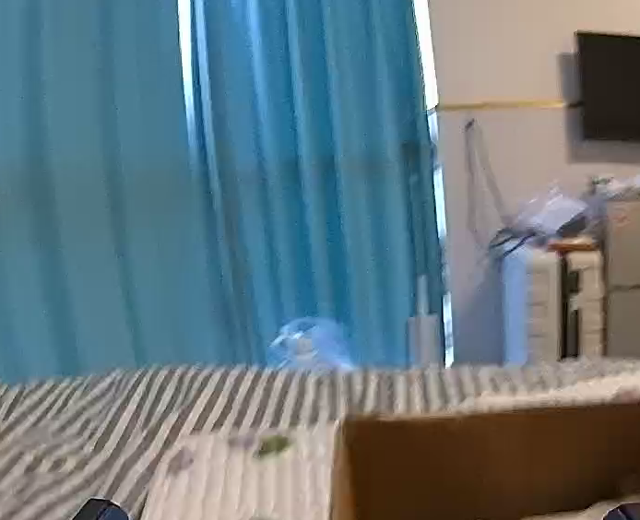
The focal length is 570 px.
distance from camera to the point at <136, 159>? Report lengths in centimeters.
The camera is 174.6 cm from the point at <136, 159>.
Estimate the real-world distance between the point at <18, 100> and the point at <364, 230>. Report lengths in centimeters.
About 143.3 cm, straight-line.
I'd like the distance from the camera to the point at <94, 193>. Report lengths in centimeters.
About 148.4 cm.
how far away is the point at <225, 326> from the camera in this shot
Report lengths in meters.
Approximately 2.354 m.
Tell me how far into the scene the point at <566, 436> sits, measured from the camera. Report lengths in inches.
About 13.0 in from the camera.
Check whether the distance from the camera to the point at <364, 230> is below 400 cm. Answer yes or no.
yes
